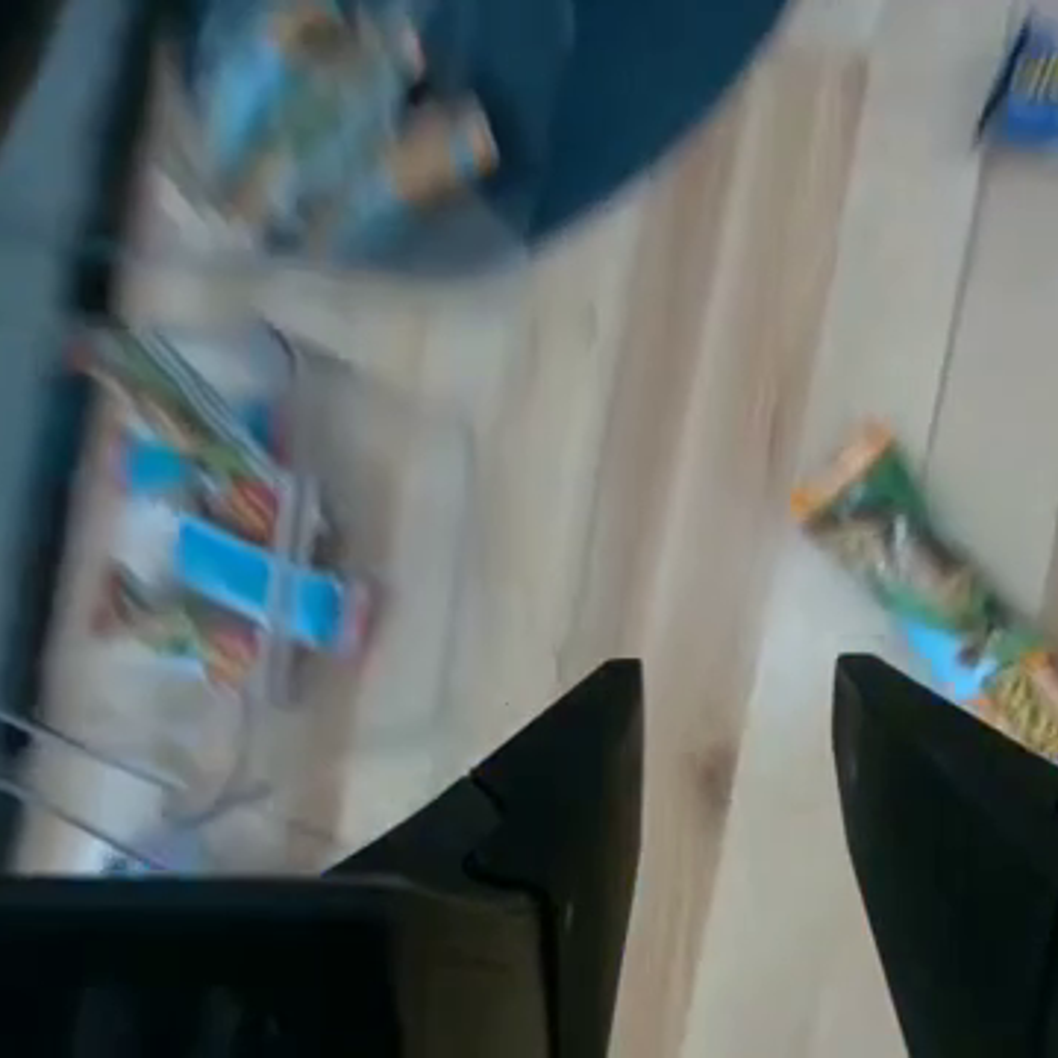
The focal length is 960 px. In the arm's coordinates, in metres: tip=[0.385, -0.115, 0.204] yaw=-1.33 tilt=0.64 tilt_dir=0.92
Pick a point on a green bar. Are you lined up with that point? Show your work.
Green bar: pixel (983, 615)
Where the gripper would land, going straight down: (976, 677)
Gap right in the image ≈ 0.005 m
Gap up in the image ≈ 0.018 m
Image right, in the arm's axes = (cos(yaw), sin(yaw)) = (cos(-1.33), sin(-1.33)) = (0.238, -0.971)
Image up, in the arm's axes = (-sin(yaw), cos(yaw)) = (0.971, 0.238)
Move = gap right × image right + gap up × image up = 0.005 × (0.238, -0.971) + 0.018 × (0.971, 0.238) = (0.019, -0.001) m
Target = tip + move = (0.385, -0.115) + (0.019, -0.001) = (0.404, -0.116) m
Distance to move = √(0.019² + (-0.001)²) = 0.019 m
Lined up (within 0.02 m)? 0.019 < 0.02, so yes
